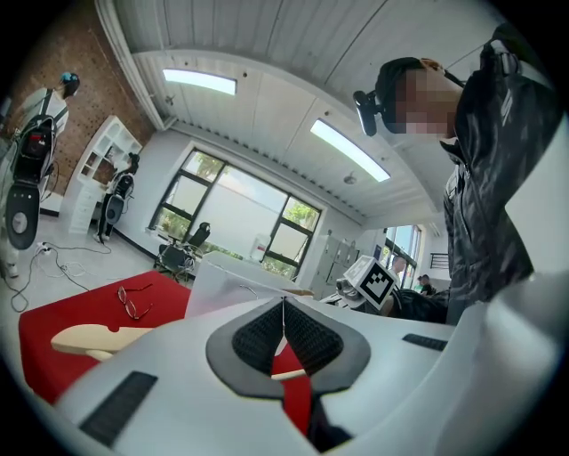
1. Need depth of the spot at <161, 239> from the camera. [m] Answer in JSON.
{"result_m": 2.38}
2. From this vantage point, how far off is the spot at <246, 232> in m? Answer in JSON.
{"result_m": 3.15}
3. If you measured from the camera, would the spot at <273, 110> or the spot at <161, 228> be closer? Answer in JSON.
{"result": "spot at <273, 110>"}
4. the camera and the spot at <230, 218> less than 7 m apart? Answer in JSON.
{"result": true}
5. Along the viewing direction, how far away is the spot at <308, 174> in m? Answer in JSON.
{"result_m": 2.98}
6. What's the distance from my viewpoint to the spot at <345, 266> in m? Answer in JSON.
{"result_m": 2.89}
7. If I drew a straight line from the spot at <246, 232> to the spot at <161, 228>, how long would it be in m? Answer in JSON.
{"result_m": 2.18}
